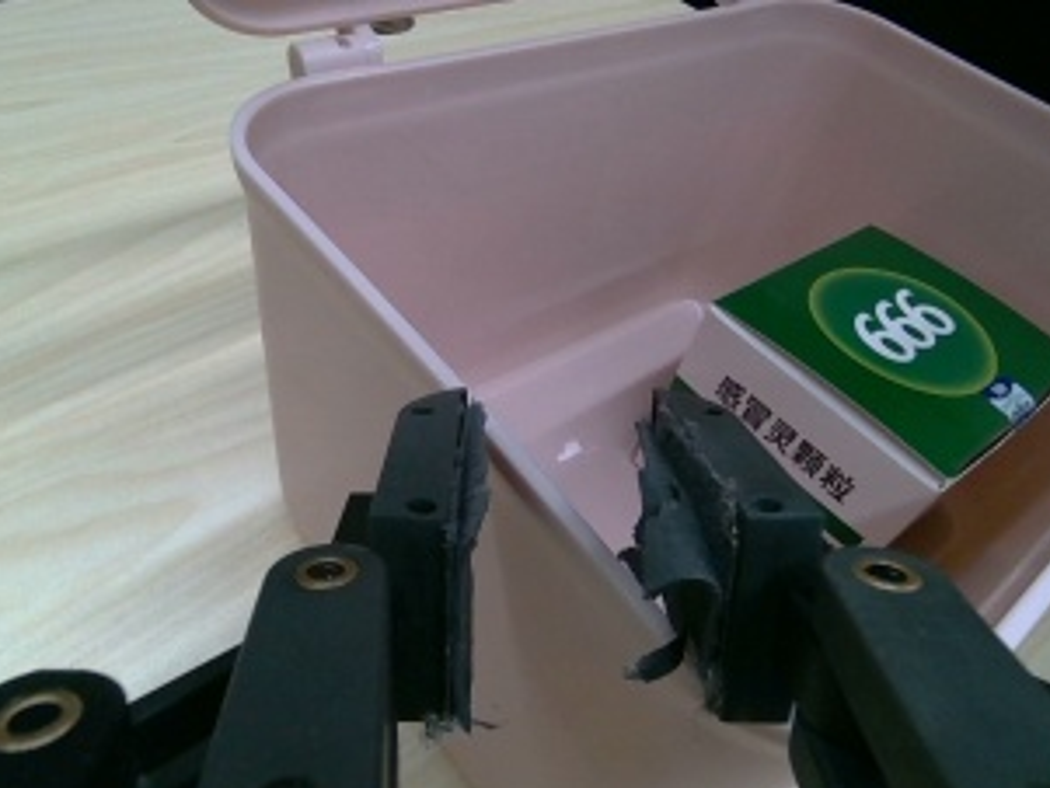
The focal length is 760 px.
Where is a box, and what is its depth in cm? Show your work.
Location: (877, 367)
Endpoints: (780, 272), (972, 464)
Span in the image = sqrt((972 - 780)**2 + (464 - 272)**2) = 272 px
True span ~ 7.2 cm
Distance from the camera = focal length * true span / span in the image = 760 * 7.2 / 272 = 20.1 cm
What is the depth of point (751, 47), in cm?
24.1
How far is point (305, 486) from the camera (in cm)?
19.9
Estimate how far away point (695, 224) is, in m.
0.28
